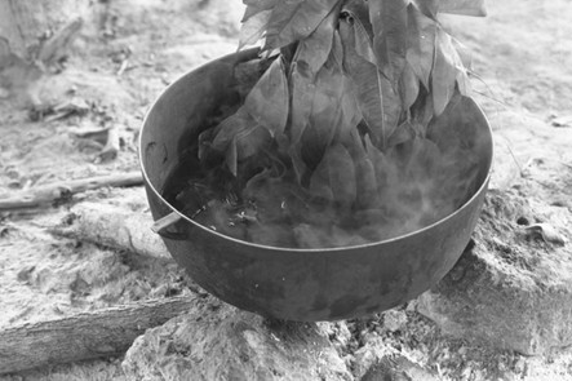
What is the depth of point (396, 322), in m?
2.31
